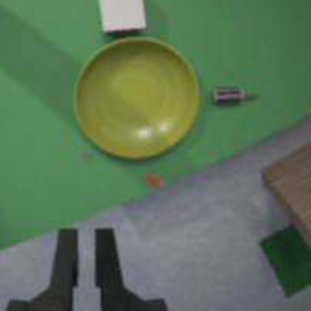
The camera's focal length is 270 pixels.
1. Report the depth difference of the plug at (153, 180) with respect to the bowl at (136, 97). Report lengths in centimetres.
7.9cm
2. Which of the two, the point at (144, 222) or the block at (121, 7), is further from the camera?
the point at (144, 222)
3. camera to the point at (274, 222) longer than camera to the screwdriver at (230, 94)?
yes
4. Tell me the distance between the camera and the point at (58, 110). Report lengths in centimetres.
41.7cm
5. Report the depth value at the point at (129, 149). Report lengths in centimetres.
44.3cm
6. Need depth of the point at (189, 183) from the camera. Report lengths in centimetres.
159.1cm
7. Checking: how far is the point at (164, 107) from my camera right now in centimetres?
44.7cm
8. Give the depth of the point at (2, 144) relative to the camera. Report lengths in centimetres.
42.1cm
